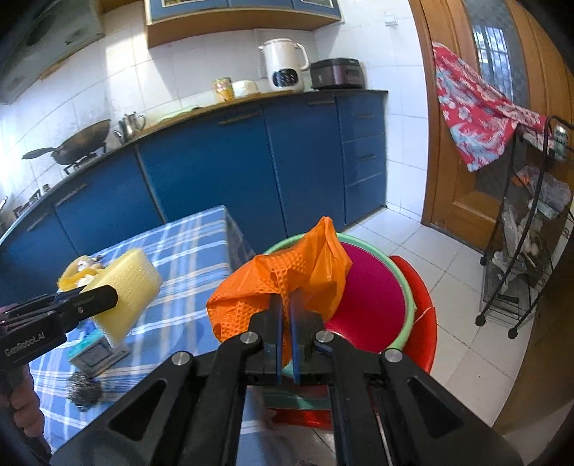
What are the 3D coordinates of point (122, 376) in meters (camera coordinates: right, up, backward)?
(-0.206, -0.176, -0.177)

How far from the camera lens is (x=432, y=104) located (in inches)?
30.36

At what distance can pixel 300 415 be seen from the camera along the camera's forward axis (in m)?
0.355

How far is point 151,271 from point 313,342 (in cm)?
17.2

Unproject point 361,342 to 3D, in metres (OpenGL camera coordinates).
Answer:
(0.163, -0.229, -0.418)

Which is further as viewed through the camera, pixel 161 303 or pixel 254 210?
pixel 254 210

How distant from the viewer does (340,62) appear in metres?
0.903

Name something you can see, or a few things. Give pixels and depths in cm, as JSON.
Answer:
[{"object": "orange plastic bag", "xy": [283, 283], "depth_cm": 10.9}]

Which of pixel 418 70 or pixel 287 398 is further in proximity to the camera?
pixel 418 70

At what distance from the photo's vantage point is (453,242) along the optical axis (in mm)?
1001

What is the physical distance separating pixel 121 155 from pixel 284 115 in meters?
0.619

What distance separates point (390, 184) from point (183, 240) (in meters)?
1.293

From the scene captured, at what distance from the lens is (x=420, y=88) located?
2.559 feet

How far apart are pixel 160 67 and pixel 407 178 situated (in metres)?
1.564

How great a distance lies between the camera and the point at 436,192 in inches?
40.14

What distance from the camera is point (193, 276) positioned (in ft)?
1.063

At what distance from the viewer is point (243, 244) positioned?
0.563 meters

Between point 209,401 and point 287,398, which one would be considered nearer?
point 209,401
